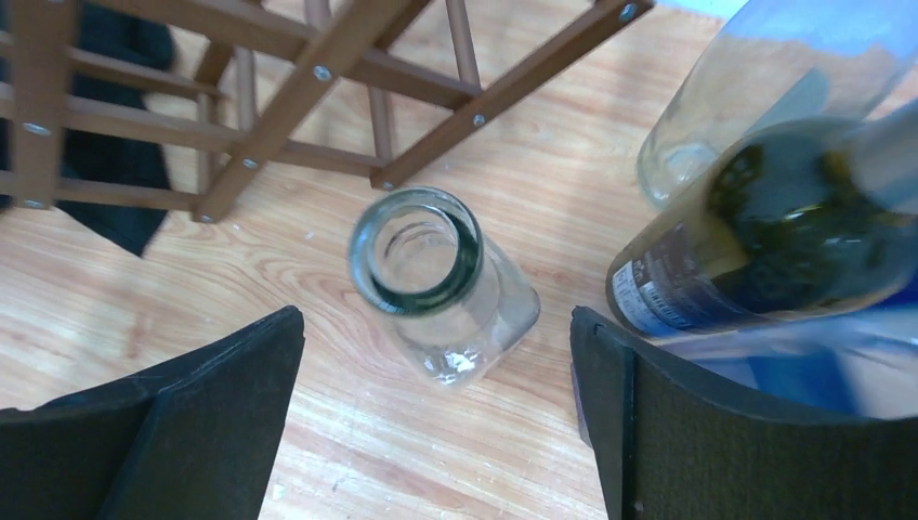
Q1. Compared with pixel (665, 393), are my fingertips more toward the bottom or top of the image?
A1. Top

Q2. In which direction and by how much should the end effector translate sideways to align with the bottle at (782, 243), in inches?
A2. Right 4.4 inches

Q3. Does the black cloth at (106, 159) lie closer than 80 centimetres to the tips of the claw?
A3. Yes

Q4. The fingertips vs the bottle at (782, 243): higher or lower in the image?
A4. Lower

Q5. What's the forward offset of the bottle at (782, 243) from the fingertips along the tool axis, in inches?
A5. Approximately 0.8 inches

